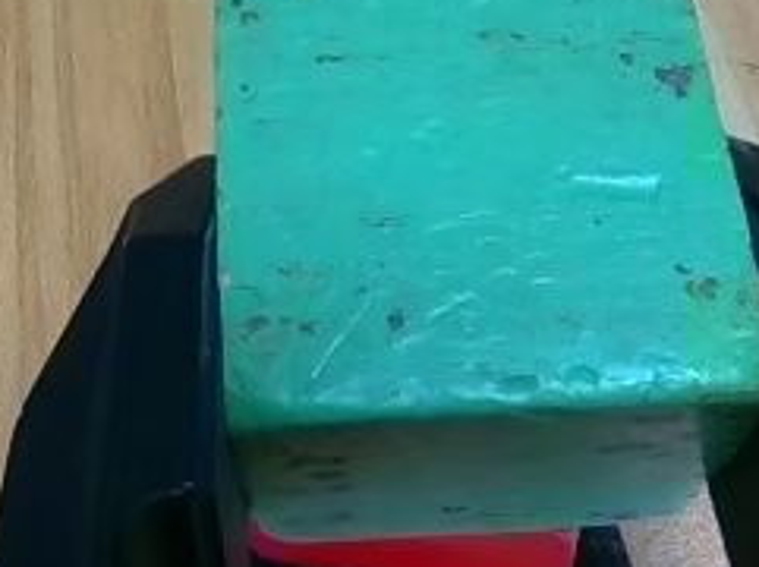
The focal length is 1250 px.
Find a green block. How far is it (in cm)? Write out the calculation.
Position in the image: (496, 310)
Opposite edges: (221, 263), (745, 224)
Size in pixels = sqrt((745 - 221)^2 + (263 - 224)^2) = 525 px
True size: about 4.2 cm
Distance from the camera = focal length * true size / size in pixels = 1250 * 4.2 / 525 = 10.0 cm
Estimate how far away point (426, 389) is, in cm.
9.3
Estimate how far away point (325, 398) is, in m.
0.094
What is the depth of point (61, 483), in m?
0.084
